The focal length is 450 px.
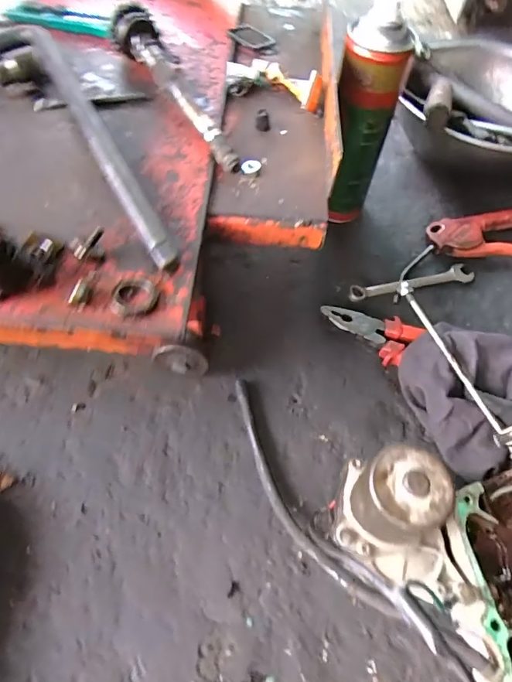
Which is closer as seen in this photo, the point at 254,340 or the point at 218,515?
the point at 218,515

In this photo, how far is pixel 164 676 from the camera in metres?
0.30

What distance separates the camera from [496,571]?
0.31 metres

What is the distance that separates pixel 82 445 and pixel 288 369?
0.20m

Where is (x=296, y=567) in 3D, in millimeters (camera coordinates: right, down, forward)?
(31, 176, 346)

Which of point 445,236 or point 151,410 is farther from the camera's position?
point 445,236

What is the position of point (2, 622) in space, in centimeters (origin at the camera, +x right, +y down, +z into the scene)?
(-17.8, 19.8, 31.4)

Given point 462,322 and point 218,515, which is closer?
point 218,515

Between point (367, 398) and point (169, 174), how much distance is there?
267 mm

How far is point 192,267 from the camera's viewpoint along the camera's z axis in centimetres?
28.5

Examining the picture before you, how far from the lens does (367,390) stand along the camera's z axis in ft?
1.43

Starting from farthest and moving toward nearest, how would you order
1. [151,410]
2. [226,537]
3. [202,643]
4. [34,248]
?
[151,410] → [226,537] → [202,643] → [34,248]

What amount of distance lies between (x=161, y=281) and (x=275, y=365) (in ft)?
0.64

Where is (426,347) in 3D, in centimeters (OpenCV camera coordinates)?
(15.7, 0.6, 41.2)

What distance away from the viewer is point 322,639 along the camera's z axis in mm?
319

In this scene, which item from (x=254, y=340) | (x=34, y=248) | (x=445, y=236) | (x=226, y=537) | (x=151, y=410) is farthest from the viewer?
(x=445, y=236)

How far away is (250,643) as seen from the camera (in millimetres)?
314

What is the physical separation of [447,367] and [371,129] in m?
0.25

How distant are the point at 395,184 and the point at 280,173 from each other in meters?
0.32

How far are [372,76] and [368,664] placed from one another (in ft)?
1.56

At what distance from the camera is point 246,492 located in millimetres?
371

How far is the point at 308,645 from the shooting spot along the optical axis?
0.32m

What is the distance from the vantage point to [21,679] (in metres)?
0.30
